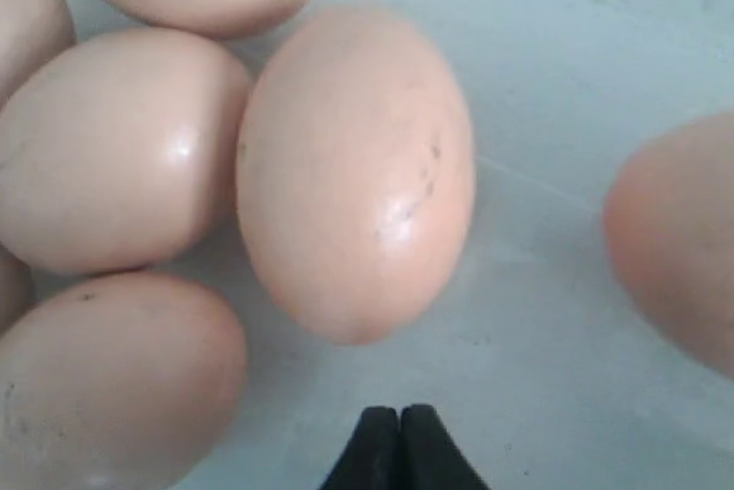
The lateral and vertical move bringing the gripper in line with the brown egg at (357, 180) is 0.7 centimetres to the left and 5.4 centimetres up.
